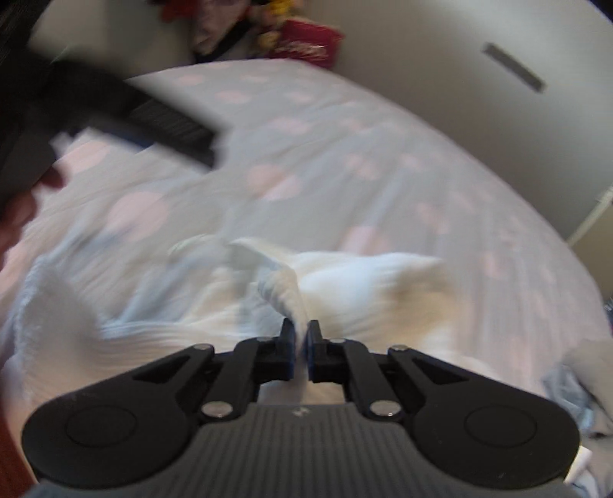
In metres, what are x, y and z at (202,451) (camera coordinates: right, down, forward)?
(-0.018, 0.036, 0.041)

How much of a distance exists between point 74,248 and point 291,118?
439mm

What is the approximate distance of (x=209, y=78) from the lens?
1.823 feet

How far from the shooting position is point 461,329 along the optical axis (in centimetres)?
30.0

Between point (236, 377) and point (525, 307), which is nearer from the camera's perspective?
point (236, 377)

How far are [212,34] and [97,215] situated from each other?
4.880 ft

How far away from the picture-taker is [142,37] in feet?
3.170

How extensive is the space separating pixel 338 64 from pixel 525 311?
187.1cm

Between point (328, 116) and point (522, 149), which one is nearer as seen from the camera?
point (328, 116)

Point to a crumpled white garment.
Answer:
(345, 280)

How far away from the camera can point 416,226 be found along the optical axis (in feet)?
1.308

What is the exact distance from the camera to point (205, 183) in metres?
0.315

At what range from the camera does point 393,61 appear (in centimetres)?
144.6

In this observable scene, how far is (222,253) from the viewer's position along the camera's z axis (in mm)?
254

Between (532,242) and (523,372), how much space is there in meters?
0.493

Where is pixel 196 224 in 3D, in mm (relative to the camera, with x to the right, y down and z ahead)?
(-106, -33, 272)

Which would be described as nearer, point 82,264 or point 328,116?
point 82,264

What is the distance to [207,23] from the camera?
1.042 meters
